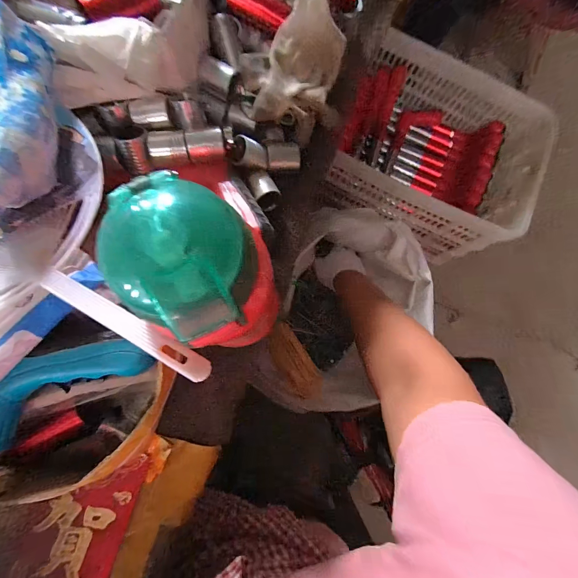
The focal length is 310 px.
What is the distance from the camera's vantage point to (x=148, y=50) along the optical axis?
24.3cm

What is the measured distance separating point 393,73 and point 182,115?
2.388 feet

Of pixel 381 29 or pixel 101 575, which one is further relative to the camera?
pixel 381 29

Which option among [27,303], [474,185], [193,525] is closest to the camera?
[27,303]

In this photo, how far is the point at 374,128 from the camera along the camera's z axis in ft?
2.81

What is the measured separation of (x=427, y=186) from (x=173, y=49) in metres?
0.79

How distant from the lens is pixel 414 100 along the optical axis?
843 millimetres

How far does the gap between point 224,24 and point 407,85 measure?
0.68 m

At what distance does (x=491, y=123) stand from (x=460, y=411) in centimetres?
87.4

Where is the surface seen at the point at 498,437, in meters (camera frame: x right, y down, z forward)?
(0.156, 0.111, 0.233)

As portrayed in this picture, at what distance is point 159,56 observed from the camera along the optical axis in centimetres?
25.4

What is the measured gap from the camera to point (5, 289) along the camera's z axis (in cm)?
19.0

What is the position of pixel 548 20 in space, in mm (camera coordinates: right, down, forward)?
(772, -797, 930)

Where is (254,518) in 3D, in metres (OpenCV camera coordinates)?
(-0.040, 0.273, 0.372)

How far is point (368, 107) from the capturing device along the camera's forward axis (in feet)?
2.74

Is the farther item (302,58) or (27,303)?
(302,58)

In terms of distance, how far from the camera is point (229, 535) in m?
0.36

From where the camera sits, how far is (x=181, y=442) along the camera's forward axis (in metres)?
0.29

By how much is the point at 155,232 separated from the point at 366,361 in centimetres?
34.3

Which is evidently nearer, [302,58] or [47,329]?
[47,329]

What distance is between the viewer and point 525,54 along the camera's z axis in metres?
1.01

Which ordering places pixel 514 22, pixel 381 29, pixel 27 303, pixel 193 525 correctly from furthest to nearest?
pixel 514 22 > pixel 381 29 > pixel 193 525 > pixel 27 303

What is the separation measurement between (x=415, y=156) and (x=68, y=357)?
37.14 inches
